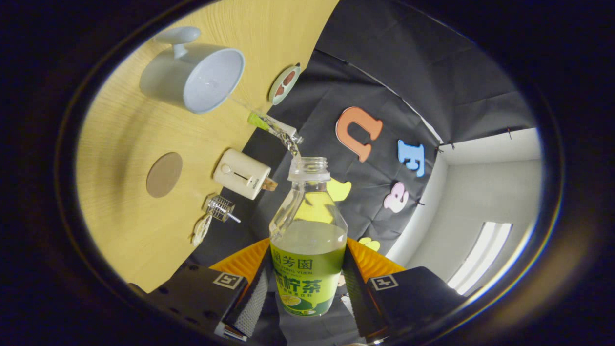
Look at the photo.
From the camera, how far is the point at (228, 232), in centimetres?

I'd say 73.1 centimetres.

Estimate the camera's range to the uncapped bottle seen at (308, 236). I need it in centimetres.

It's roughly 9.8 centimetres from the lens.

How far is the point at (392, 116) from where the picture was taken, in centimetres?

That's 83.9 centimetres.

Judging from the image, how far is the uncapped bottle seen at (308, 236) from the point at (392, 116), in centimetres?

I'd say 102.6 centimetres.

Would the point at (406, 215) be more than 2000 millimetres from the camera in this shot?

No.

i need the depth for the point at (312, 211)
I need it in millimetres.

I'd say 107 millimetres.

